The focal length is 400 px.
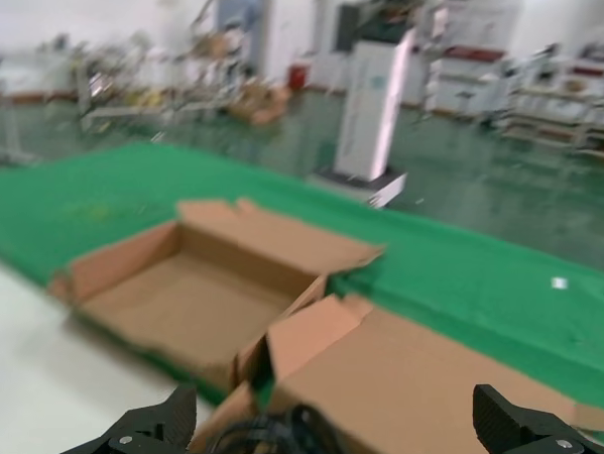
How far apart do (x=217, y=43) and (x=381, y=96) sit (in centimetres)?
313.7

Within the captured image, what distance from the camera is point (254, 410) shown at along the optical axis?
0.33 meters

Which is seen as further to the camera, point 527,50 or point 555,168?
point 527,50

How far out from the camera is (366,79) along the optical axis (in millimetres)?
2419

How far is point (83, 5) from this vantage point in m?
4.31

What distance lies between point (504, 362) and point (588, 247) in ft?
9.40

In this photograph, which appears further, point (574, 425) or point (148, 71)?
point (148, 71)

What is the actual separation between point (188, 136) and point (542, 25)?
198.24 inches

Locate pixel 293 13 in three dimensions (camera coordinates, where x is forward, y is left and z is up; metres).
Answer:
(6.286, 0.128, 3.404)

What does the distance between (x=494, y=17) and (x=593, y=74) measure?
1539 mm

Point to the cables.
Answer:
[281, 438]

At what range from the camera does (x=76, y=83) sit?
449.9 cm

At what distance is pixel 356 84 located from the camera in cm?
244.7

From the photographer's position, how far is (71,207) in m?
0.69

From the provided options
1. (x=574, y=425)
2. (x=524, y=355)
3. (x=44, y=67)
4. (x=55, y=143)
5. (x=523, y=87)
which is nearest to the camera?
(x=574, y=425)

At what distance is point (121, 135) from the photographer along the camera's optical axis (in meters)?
3.93

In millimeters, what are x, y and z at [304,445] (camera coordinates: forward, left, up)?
(283, -1, -158)

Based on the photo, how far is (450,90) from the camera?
6017 millimetres
